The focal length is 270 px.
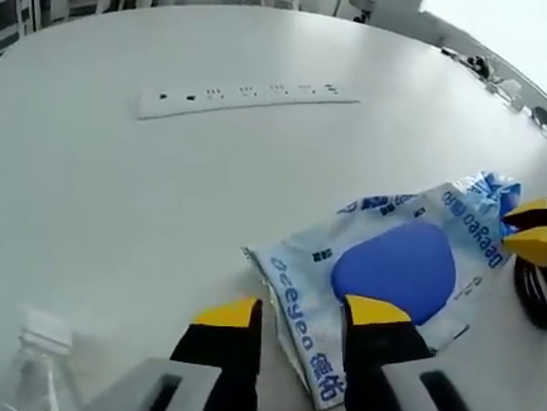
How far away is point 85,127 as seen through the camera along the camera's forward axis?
221 mm

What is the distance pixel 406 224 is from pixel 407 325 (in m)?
0.14

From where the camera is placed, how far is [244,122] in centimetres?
26.6

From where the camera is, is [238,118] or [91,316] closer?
[91,316]

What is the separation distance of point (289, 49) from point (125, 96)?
316mm

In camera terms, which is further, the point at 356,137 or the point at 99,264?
the point at 356,137

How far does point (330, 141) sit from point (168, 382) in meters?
0.26

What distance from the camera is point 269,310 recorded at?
0.15 m

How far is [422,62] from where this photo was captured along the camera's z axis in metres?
0.65

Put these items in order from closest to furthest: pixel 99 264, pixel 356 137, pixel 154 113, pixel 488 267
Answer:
pixel 99 264 → pixel 488 267 → pixel 154 113 → pixel 356 137

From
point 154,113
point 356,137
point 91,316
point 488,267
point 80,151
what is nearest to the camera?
point 91,316

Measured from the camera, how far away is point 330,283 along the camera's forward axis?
0.535ft

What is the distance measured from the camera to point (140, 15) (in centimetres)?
49.7

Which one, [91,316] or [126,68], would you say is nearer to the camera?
[91,316]

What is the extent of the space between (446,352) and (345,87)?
0.37m

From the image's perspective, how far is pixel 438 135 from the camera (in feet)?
1.11

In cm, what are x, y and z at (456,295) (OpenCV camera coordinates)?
(13.9, 7.4, 16.2)

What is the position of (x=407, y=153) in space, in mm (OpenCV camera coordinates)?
(161, -61, 288)

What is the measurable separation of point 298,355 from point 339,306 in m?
0.04

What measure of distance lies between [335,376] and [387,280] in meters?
0.07

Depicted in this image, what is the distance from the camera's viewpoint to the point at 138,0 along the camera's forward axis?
1.60 m

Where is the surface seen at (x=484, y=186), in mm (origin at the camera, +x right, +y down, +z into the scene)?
(274, -19, 267)

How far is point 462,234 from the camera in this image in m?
0.19
